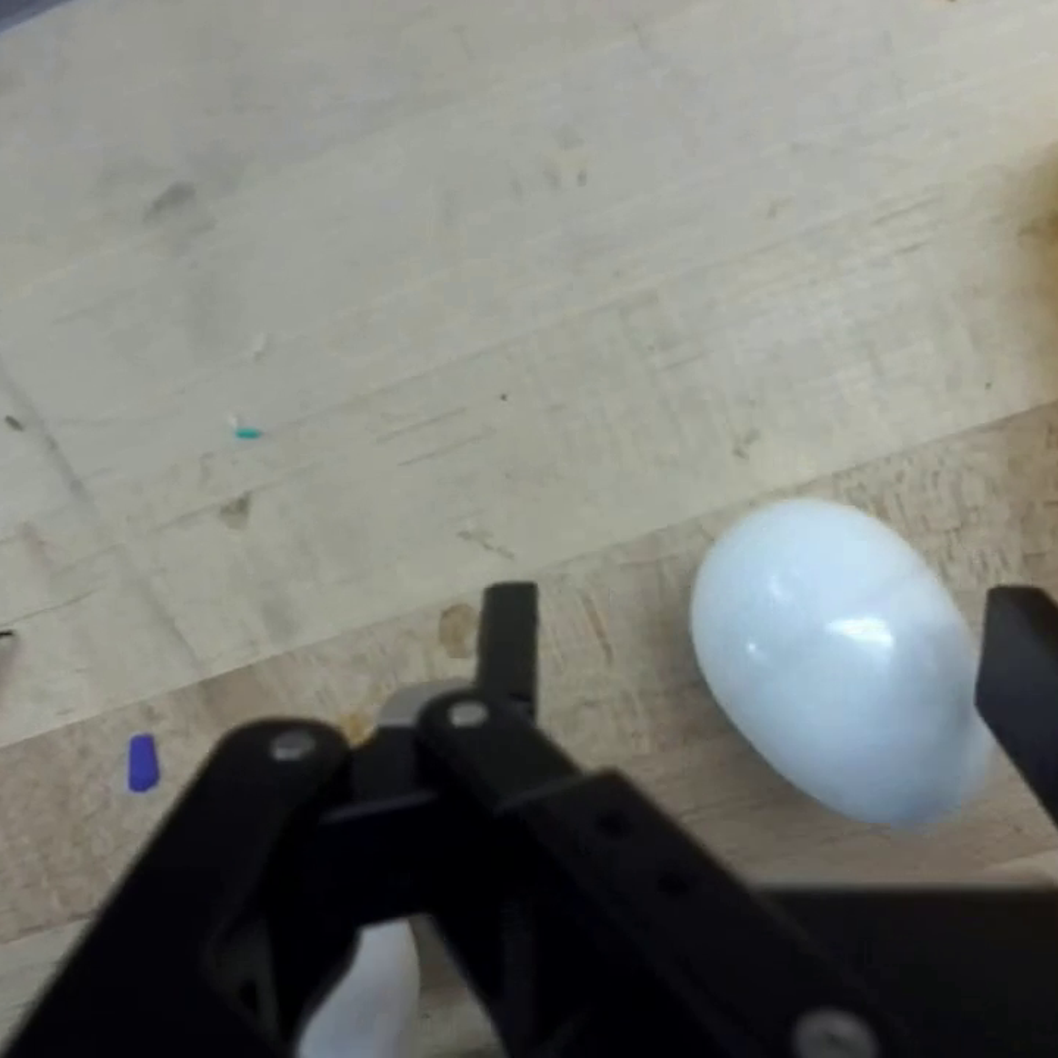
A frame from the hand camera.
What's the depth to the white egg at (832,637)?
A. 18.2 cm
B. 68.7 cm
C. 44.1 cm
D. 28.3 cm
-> A.
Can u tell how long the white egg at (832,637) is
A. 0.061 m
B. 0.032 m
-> A.
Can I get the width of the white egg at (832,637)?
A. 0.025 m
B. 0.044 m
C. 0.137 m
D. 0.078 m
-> B.
